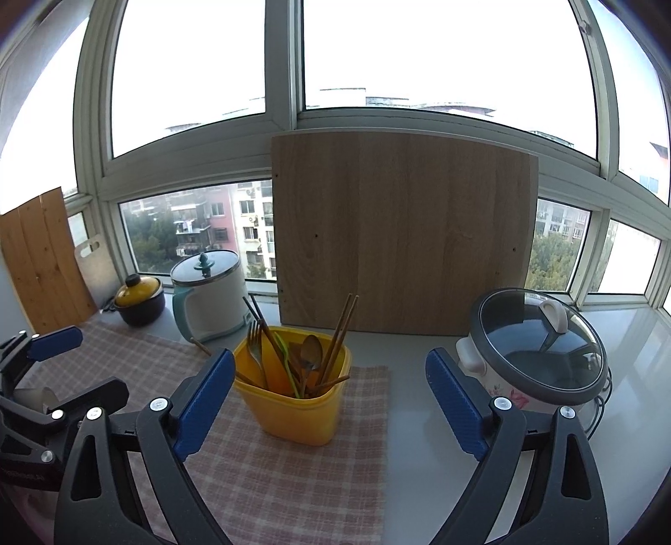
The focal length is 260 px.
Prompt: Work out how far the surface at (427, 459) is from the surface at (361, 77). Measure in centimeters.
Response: Just about 73.2cm.

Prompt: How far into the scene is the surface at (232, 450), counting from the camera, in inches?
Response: It's roughly 12.0in from the lens.

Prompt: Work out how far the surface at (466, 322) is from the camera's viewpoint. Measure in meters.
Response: Around 0.508m.

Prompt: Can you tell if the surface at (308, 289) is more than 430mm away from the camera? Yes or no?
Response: yes

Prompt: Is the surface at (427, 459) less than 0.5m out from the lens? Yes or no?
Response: yes

